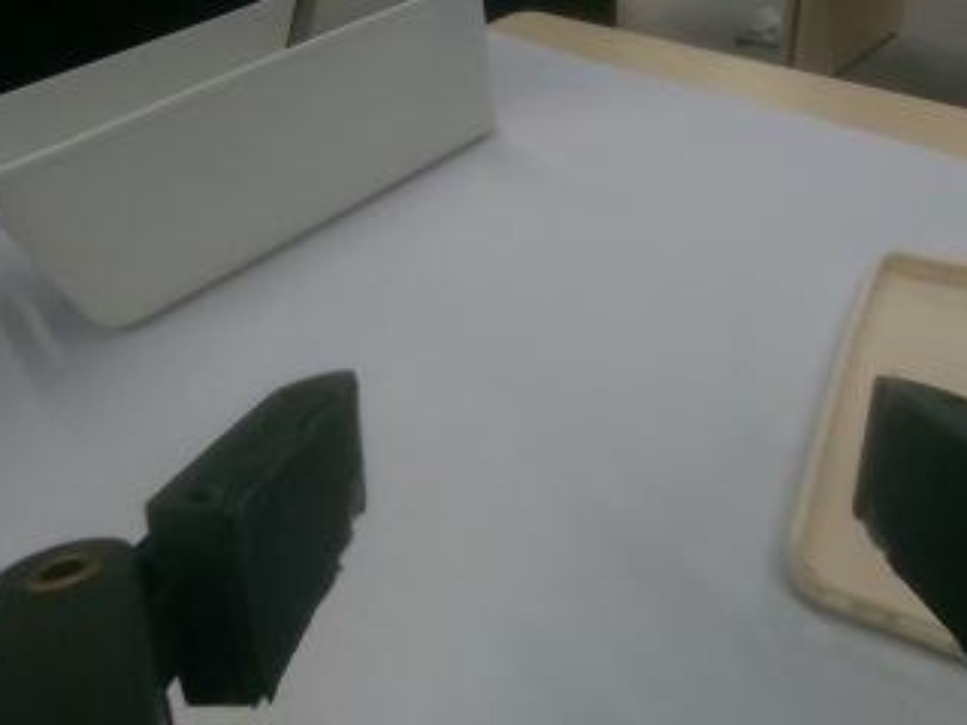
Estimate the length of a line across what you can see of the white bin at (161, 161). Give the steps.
Actual size ≈ 25.5 cm
Edge pixels: (7, 231), (484, 57)
Size in pixels = √((484 - 7)² + (231 - 57)²) = 508 px
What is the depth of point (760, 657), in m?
0.187
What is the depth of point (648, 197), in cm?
35.3
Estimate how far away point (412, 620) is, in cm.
20.9
